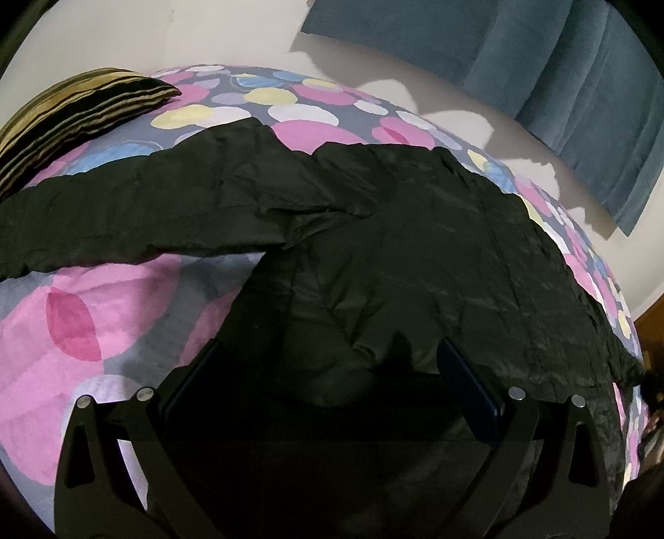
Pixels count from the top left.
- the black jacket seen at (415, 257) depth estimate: 199 millimeters
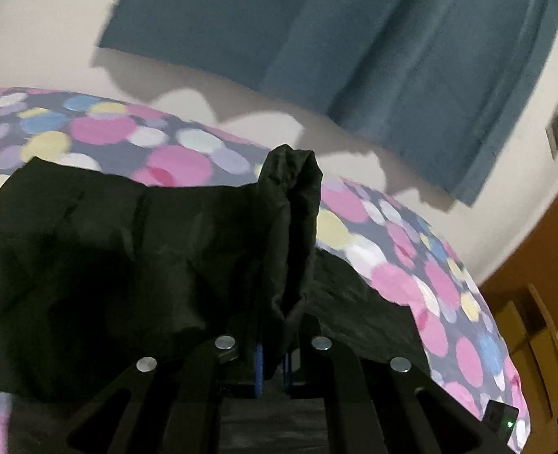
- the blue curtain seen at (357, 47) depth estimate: 521 millimeters
